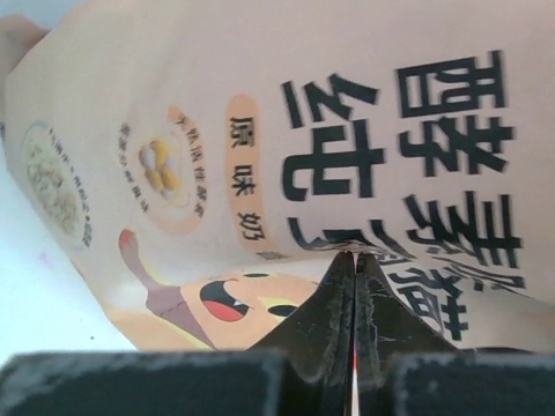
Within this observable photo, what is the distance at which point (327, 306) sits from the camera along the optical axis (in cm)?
10.1

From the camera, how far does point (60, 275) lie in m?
0.289

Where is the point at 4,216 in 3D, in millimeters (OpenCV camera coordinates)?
(-136, 4, 277)

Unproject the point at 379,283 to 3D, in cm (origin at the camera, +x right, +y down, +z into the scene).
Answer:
(2.4, 1.8, 11.3)

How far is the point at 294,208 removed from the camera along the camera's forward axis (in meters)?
0.130

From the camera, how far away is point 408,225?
114 mm

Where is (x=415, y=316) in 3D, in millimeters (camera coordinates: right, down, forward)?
(27, 21, 93)

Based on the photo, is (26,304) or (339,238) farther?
(26,304)

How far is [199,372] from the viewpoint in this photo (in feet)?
0.113

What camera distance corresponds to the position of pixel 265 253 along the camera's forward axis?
145 millimetres

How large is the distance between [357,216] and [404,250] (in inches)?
0.56

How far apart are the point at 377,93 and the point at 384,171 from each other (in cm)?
1.8

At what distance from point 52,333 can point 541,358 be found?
0.293 metres

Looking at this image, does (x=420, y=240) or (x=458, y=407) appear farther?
(x=420, y=240)

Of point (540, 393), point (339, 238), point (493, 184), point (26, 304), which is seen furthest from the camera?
point (26, 304)

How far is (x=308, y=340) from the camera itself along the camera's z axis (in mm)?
84

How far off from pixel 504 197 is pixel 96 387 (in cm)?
9.1

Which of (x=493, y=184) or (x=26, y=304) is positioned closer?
(x=493, y=184)

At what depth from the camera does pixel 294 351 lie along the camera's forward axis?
0.080m

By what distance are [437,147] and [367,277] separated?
0.036 metres

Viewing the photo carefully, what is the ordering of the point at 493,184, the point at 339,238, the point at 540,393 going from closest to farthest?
the point at 540,393 → the point at 493,184 → the point at 339,238

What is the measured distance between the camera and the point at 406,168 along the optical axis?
0.362ft

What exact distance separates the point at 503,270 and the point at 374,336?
0.154 ft
